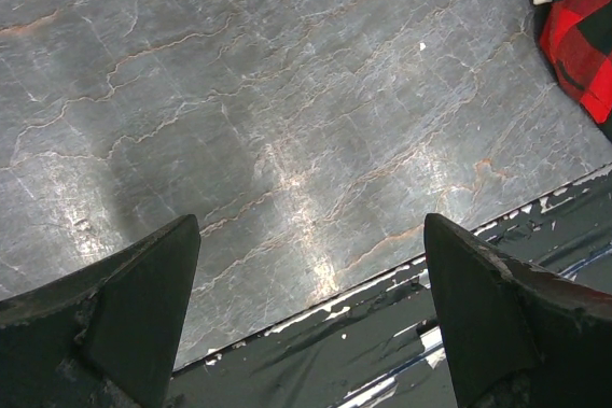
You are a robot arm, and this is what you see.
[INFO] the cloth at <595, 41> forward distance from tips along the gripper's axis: 7 in
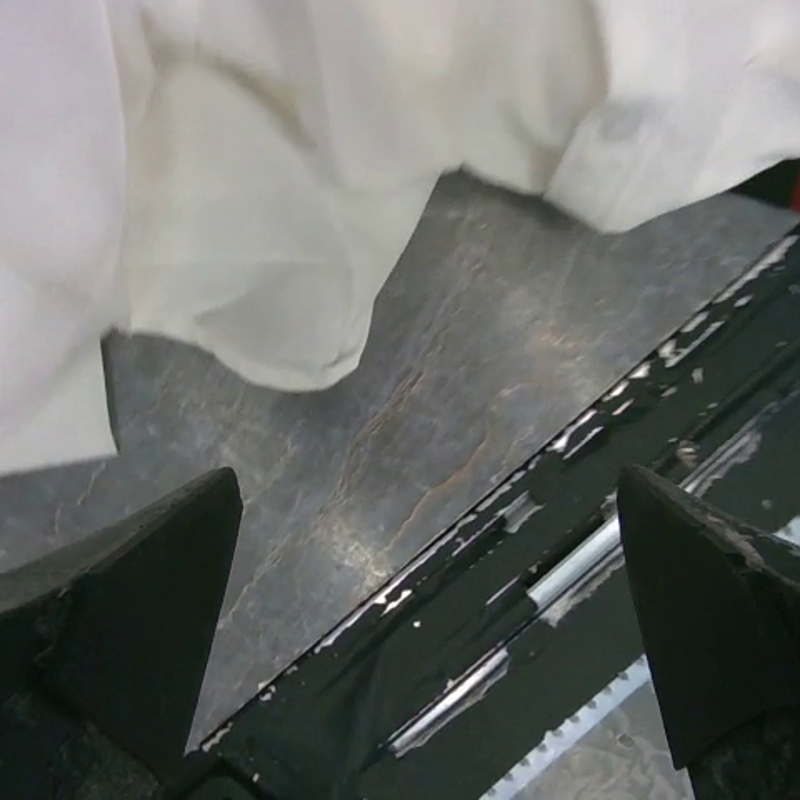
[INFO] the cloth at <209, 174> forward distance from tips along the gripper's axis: 5 in
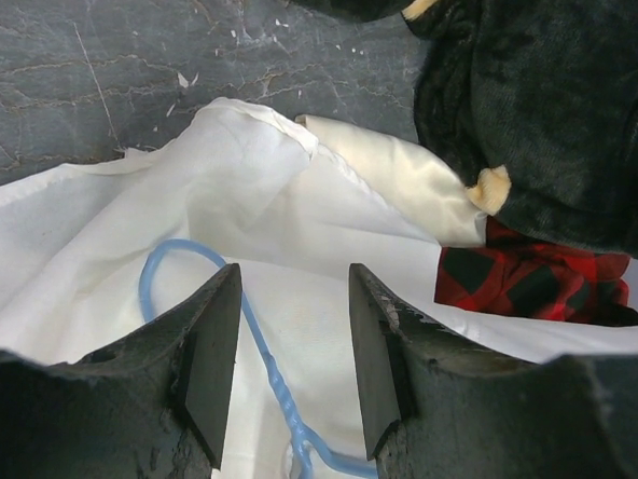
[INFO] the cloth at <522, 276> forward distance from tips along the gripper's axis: 3 in
